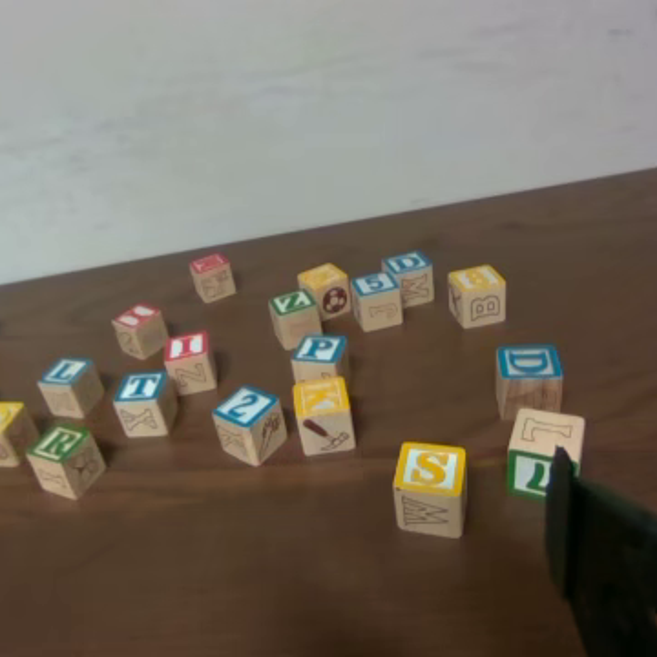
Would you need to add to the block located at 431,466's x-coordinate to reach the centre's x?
no
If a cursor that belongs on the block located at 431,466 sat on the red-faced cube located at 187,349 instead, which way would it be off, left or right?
left
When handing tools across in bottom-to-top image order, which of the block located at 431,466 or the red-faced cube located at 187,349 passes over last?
the red-faced cube
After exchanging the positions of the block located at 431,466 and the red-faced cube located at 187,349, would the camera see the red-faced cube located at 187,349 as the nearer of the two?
yes
